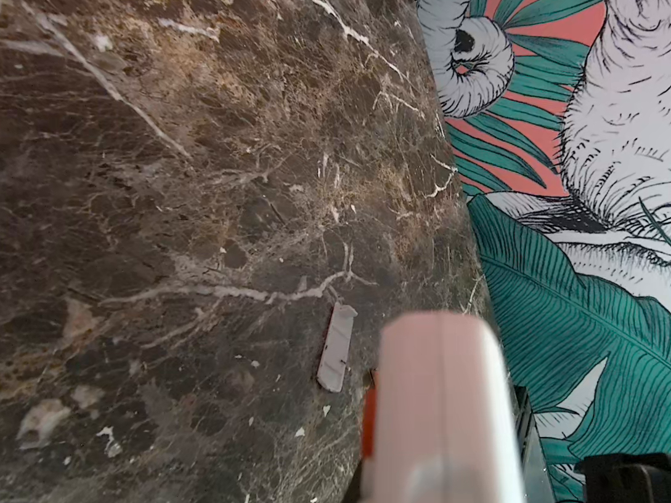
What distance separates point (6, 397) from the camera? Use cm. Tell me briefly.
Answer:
Point (6, 397) sits 17.5 cm from the camera.
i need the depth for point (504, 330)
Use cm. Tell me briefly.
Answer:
The camera is separated from point (504, 330) by 74.9 cm.
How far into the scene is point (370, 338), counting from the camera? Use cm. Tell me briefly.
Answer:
The image puts point (370, 338) at a depth of 36.3 cm.
